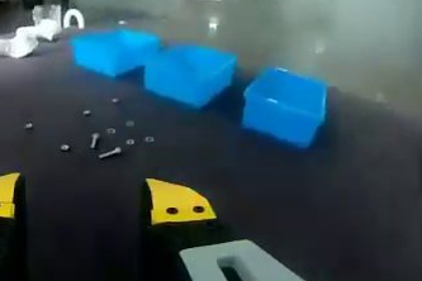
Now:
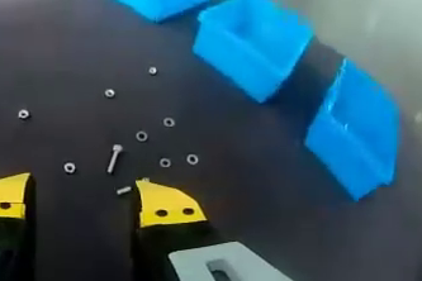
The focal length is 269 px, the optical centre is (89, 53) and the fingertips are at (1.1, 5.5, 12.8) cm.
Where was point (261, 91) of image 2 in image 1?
[199, 101]
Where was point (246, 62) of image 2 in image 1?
[183, 84]
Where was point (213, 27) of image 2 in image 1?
[155, 66]
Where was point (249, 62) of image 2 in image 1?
[185, 84]
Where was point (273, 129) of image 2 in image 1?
[215, 124]
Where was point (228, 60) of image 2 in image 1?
[170, 86]
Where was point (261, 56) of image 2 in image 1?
[195, 78]
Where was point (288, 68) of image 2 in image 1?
[220, 82]
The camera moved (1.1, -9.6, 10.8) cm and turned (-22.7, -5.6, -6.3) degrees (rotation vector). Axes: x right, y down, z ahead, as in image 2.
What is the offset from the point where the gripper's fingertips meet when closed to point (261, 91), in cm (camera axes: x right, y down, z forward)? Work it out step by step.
Same point in image 1: (199, 101)
Lens distortion: large, but it has little effect on this depth
Without the rotation = (199, 101) rotated by (22.7, 5.6, 6.3) degrees = (231, 7)
Shift in y = 7 - 91 = -84 px
Pixels from centre = 7 - 53 = -46 px
Depth = (focal length * move down - pixels from centre * move ahead) / shift = (269 * (-9.6) - (-46) * 10.8) / (-84) = (-2582.4 - (-496.8)) / (-84) = -2085.6 / (-84) = 24.8 cm
Right of the camera ≈ 18.8 cm
Down from the camera ≈ 4.2 cm
From the fingertips = (right, down, depth) - fingertips = (18.8, 4.2, 24.8) - (1.1, 5.5, 12.8) = (17.7, -1.3, 12.0) cm
Between the fingers? no
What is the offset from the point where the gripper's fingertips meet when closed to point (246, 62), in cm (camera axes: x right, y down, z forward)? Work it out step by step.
Same point in image 1: (183, 84)
Lens distortion: large, but it has little effect on this depth
Without the rotation = (183, 84) rotated by (22.7, 5.6, 6.3) degrees = (219, -13)
Shift in y = -13 - 62 = -75 px
Pixels from centre = -13 - 53 = -66 px
Depth = (focal length * move down - pixels from centre * move ahead) / shift = (269 * (-9.6) - (-66) * 10.8) / (-75) = (-2582.4 - (-712.8)) / (-75) = -1869.6 / (-75) = 24.9 cm
Right of the camera ≈ 16.6 cm
Down from the camera ≈ 0.9 cm
From the fingertips = (right, down, depth) - fingertips = (16.6, 0.9, 24.9) - (1.1, 5.5, 12.8) = (15.5, -4.6, 12.1) cm
Between the fingers? no
